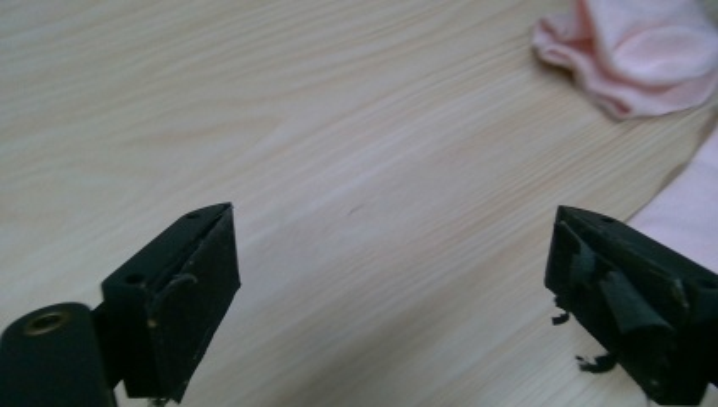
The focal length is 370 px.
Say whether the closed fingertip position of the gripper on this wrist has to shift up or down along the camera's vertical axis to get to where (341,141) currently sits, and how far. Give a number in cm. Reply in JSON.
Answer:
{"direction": "up", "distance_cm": 3.5}

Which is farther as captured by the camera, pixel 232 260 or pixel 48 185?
pixel 48 185

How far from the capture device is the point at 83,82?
0.577 feet

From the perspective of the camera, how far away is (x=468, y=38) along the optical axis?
215mm

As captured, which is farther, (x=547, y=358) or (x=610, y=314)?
(x=547, y=358)

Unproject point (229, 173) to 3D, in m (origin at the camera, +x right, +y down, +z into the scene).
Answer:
(-0.055, -0.012, 0.157)

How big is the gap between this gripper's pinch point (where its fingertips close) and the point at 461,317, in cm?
5.1

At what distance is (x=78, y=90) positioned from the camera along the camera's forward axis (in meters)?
0.17

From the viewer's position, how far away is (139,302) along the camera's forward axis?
0.194 ft

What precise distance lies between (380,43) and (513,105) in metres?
0.08

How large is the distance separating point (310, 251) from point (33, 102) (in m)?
0.15

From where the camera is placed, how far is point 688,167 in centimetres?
17.2

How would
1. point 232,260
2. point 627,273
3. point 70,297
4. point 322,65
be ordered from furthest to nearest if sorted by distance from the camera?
point 322,65 > point 70,297 > point 232,260 > point 627,273

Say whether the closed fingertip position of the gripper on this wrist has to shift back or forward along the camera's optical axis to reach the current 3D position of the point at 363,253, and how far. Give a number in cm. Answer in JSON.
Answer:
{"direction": "forward", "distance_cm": 3.2}

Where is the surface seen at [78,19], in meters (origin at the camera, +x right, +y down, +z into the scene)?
(-0.151, -0.099, 0.197)

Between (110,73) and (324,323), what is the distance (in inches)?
6.34

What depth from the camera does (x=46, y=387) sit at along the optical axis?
0.156ft

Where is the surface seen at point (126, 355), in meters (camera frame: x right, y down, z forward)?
(-0.039, 0.026, 0.062)

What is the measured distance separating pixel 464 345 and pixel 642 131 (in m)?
0.15

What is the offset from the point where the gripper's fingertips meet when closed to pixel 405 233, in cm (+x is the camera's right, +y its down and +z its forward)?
(0.9, 0.6, 3.8)

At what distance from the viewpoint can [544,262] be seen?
0.489ft

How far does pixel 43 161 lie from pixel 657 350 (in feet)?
0.69

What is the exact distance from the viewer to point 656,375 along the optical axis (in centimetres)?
6.2

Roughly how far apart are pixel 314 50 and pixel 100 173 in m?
0.12

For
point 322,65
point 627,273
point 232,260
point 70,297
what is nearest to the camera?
point 627,273

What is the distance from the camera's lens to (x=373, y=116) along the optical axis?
0.588ft

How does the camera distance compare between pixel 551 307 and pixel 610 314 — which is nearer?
pixel 610 314
